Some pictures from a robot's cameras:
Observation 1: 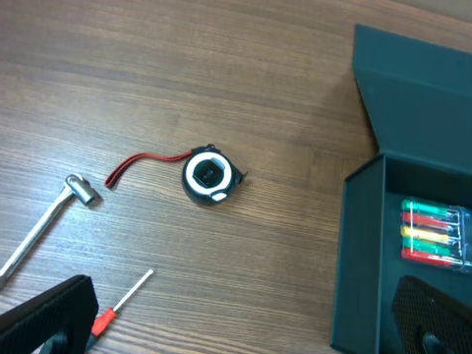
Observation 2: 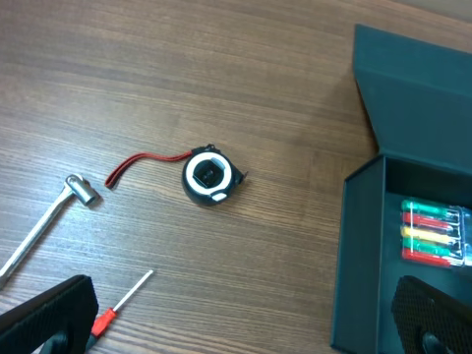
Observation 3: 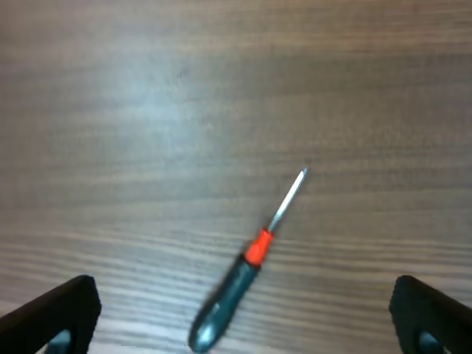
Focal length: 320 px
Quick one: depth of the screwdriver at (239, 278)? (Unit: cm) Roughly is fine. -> 21 cm
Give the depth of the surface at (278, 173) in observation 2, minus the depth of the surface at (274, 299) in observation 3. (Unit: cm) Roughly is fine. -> 14 cm
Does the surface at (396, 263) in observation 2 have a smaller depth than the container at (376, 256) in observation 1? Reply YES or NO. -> NO
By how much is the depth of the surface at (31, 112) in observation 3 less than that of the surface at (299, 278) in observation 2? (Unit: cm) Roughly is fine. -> 9 cm
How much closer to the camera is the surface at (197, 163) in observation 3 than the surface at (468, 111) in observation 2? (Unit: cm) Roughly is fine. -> 18 cm
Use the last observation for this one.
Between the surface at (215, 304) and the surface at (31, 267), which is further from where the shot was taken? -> The surface at (31, 267)
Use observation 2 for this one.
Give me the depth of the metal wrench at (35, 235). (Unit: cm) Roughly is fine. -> 31 cm
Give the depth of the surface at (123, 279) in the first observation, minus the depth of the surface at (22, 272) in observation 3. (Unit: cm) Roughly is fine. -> 6 cm
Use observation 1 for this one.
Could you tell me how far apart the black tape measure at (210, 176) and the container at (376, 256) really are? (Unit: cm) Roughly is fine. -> 17 cm
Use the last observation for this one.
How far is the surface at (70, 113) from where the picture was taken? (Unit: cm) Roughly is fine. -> 24 cm
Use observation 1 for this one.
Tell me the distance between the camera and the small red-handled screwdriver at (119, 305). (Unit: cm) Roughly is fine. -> 30 cm
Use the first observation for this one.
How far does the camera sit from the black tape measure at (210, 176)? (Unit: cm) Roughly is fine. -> 32 cm
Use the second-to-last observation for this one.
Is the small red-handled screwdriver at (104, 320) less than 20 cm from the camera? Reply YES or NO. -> NO
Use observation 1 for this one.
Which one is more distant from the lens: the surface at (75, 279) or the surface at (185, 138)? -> The surface at (185, 138)
